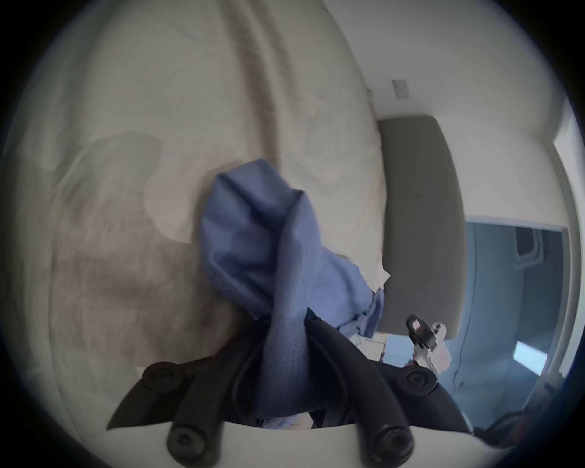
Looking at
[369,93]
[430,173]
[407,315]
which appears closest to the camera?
[407,315]

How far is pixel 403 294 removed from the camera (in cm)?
72.1

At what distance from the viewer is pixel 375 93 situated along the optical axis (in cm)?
89.3

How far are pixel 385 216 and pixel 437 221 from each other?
0.308 m

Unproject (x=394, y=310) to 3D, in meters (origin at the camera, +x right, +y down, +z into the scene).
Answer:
(0.511, 0.379, 0.722)

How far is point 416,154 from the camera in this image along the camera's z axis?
0.856 meters

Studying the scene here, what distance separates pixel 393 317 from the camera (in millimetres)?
712

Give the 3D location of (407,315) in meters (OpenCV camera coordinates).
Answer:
(0.568, 0.403, 0.678)

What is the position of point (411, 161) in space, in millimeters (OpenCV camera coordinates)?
(745, -458, 863)

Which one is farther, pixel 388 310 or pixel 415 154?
pixel 415 154

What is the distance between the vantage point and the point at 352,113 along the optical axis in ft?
1.329

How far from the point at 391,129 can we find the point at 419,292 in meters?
1.104

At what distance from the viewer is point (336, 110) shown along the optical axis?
11.28 inches

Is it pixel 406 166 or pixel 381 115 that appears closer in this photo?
pixel 406 166

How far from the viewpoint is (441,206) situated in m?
0.720

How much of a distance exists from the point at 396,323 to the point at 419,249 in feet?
1.301

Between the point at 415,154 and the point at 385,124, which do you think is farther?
the point at 385,124

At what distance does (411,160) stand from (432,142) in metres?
0.265

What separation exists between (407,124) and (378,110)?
0.265m

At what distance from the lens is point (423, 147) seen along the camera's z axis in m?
0.838

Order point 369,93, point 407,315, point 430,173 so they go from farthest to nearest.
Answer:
point 369,93 > point 430,173 > point 407,315

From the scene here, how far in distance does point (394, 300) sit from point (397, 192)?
596 mm

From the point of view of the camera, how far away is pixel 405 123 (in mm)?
932
